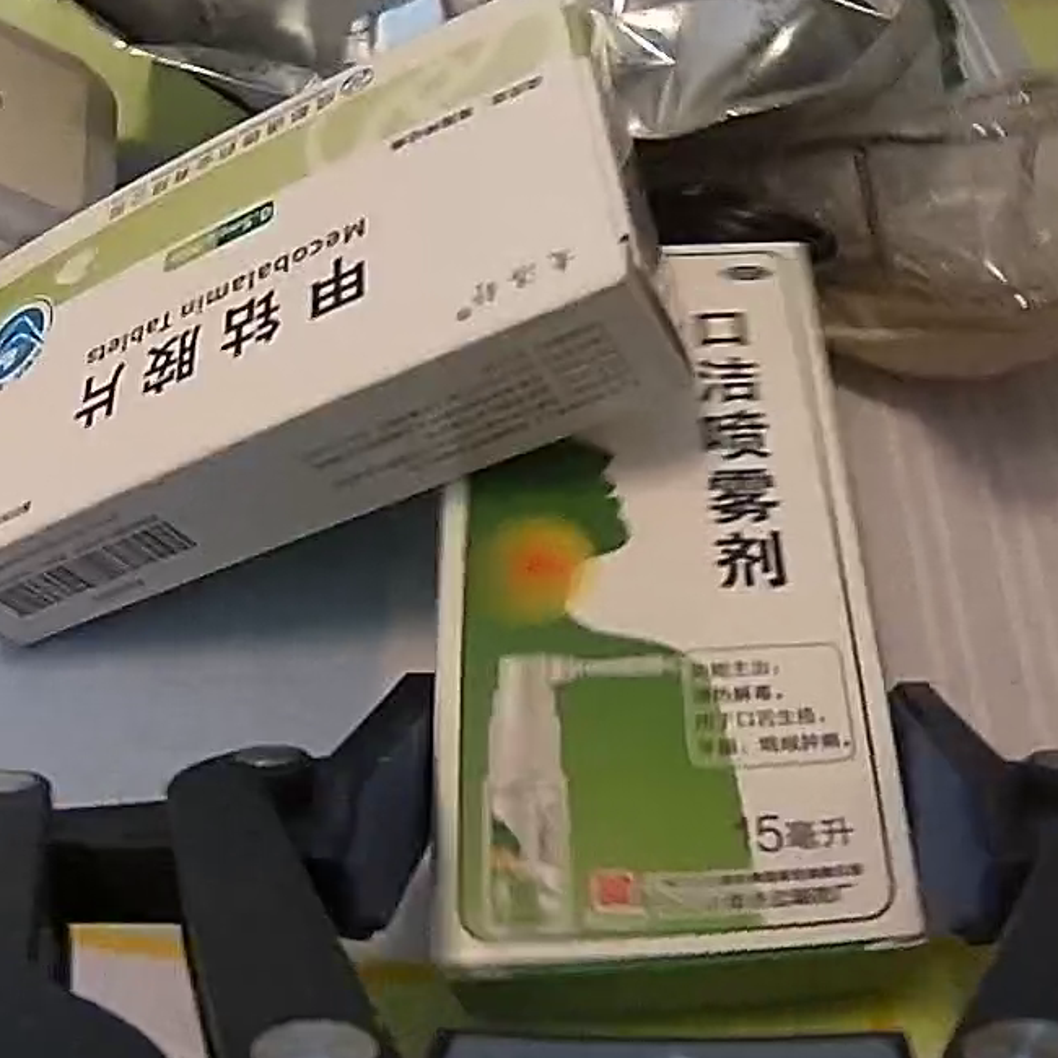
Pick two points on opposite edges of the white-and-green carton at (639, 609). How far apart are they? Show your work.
Real span ≈ 5.3 cm
Opposite edges: (442, 626), (866, 591)
Span in pixels = sqrt((866 - 442)^2 + (626 - 591)^2) = 425 px
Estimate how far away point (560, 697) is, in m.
0.14
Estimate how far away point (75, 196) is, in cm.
21.8
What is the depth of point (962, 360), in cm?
20.8
